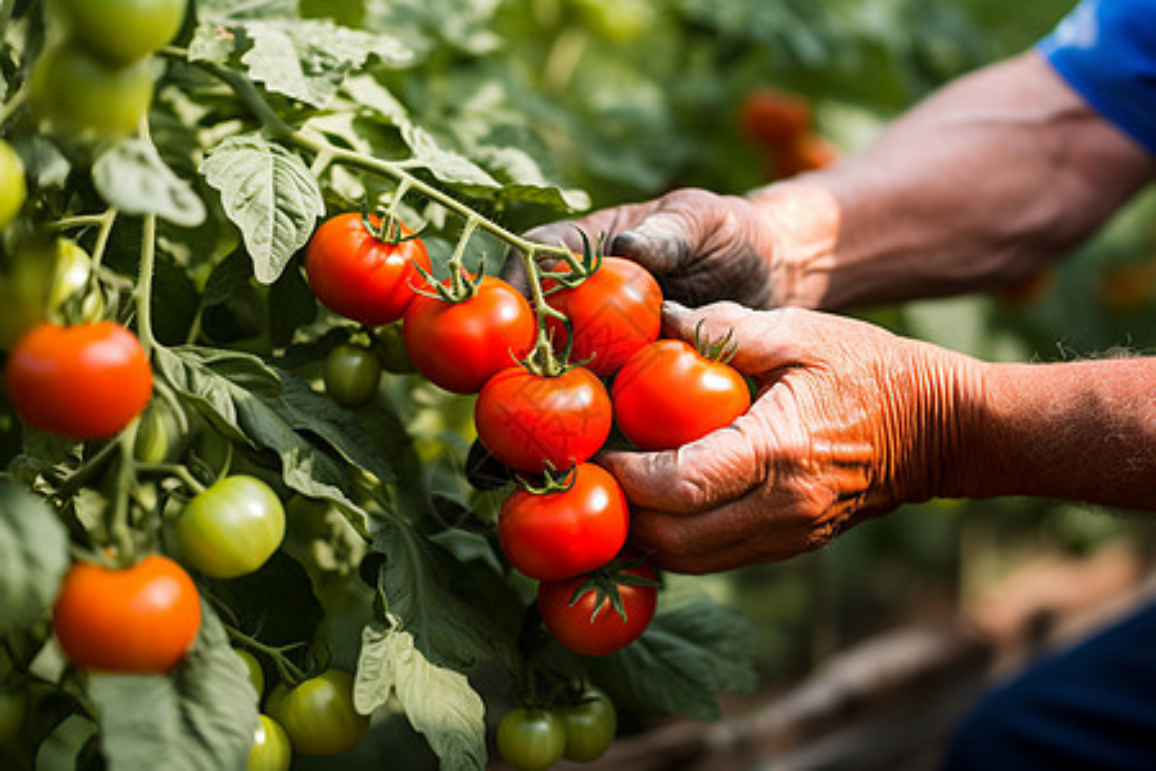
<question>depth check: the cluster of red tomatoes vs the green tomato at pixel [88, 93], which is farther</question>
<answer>Between the green tomato at pixel [88, 93] and the cluster of red tomatoes, the one that lies farther from the camera is the cluster of red tomatoes.</answer>
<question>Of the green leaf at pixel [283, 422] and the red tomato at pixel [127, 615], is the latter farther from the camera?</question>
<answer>no</answer>
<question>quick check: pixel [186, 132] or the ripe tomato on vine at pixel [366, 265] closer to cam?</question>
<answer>Of pixel [186, 132] and the ripe tomato on vine at pixel [366, 265], the lower depth value goes to the ripe tomato on vine at pixel [366, 265].</answer>
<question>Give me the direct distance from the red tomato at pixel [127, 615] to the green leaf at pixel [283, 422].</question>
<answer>As the crow flies, the red tomato at pixel [127, 615] to the green leaf at pixel [283, 422] is 13.1 cm.</answer>
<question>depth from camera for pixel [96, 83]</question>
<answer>Pixel [96, 83] is at a depth of 61.8 cm.</answer>
